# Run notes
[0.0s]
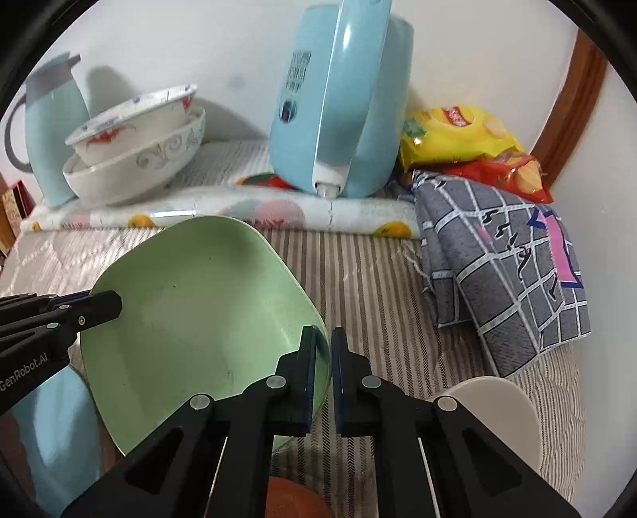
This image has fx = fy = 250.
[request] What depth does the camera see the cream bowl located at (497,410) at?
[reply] Close to 10.7 cm.
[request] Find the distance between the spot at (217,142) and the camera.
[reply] Estimated at 30.9 cm.
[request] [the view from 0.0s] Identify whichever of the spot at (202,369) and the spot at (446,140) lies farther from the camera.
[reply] The spot at (446,140) is further.
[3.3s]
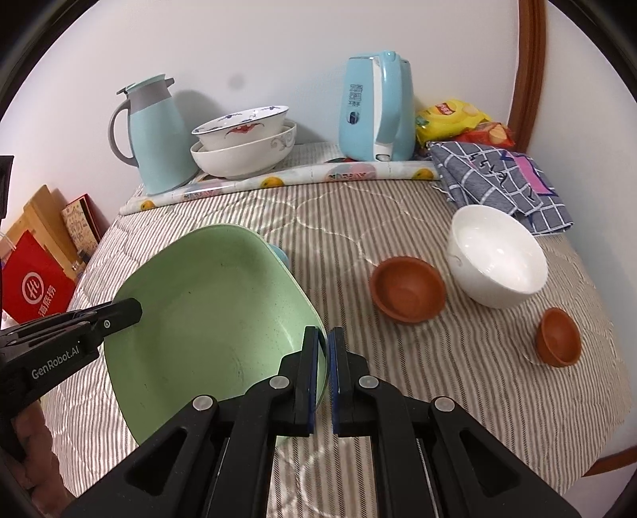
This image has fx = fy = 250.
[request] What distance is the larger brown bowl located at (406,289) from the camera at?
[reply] 22.9 cm, roughly.
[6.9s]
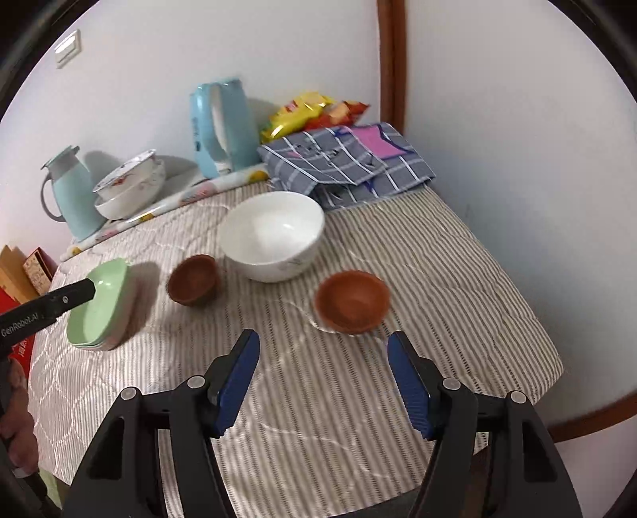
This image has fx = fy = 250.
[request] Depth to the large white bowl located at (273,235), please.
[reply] Maybe 30.7 cm.
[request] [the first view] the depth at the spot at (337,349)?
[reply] I'd estimate 9.9 cm.
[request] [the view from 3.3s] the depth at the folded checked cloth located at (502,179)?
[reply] It's roughly 31.1 cm from the lens.
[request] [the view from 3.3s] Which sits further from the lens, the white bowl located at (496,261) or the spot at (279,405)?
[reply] The white bowl located at (496,261), by depth.
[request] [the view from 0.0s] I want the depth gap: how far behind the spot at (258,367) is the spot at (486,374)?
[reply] By about 3.1 cm.
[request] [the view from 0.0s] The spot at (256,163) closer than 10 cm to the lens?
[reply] no
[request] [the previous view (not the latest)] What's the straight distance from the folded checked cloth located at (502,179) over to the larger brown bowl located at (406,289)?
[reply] It's about 29.1 cm.
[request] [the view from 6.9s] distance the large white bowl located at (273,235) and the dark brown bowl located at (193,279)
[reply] Close to 11.7 cm.
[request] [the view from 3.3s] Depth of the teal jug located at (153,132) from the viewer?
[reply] It's about 30.9 cm away.
